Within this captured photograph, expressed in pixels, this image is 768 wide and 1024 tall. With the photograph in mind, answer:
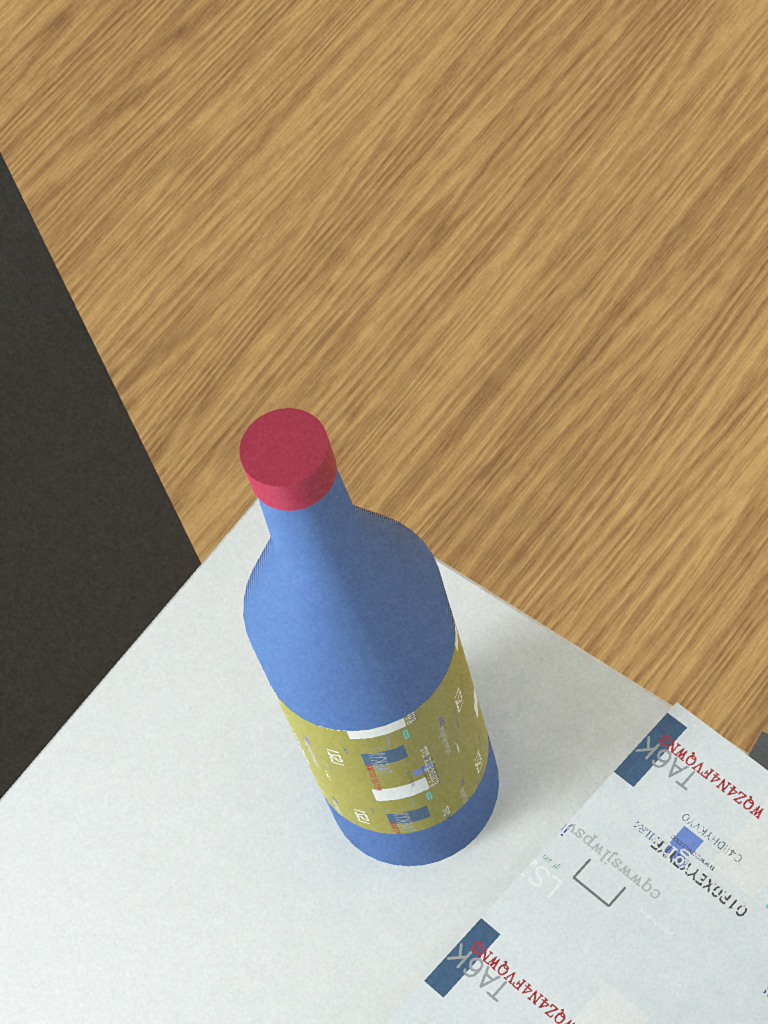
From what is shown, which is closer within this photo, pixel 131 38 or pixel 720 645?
pixel 720 645

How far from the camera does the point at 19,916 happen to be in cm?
104.1

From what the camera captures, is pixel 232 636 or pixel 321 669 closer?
pixel 321 669

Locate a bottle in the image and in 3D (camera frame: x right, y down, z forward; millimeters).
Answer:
(363, 655), at (-7, 52, 853)

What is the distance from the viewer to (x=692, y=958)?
971mm

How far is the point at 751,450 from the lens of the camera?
2.054 metres

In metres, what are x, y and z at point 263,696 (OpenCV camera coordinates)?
(-0.055, 0.084, 1.074)

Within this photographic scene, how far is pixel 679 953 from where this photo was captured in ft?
3.191

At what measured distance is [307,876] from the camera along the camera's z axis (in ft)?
3.377

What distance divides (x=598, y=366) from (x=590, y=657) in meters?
1.083

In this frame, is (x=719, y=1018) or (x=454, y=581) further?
(x=454, y=581)

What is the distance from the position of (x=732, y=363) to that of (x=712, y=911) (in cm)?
117.2

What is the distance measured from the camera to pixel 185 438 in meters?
2.151

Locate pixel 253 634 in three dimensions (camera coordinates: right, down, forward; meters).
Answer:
(-0.048, 0.045, 0.873)

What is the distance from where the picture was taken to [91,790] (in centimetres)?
106.5

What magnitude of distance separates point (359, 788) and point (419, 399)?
1204 mm

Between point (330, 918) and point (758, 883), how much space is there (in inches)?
7.26

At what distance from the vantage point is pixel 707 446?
2062mm
